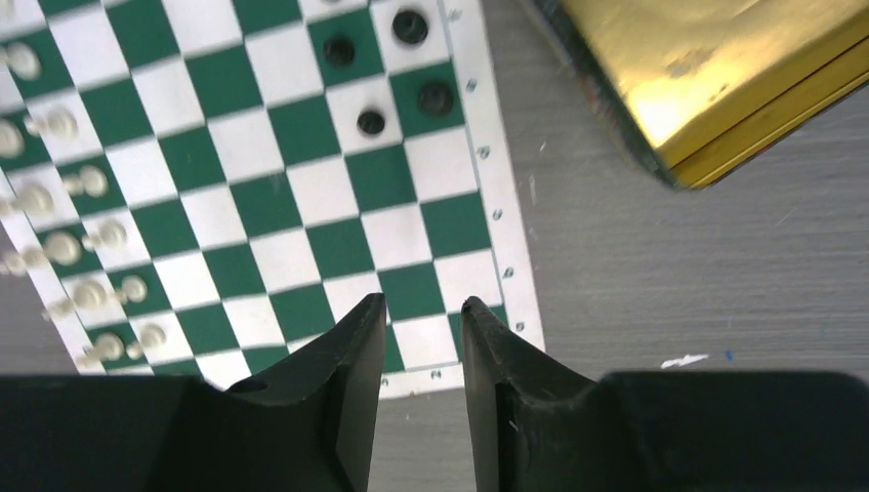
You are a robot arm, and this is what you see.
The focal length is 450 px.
Along the gripper's pointing direction, how far is the fingertip plane from the board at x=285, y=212 in m? Number only.
0.115
how far the gold tin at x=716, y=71 from gripper fingers
Measure in m. Number only.
0.207
can u tell if the board is left or right of gripper
left
Fingertips: closer than 0.3 m to the black pawn at x=408, y=23? Reply YES or NO.
YES.
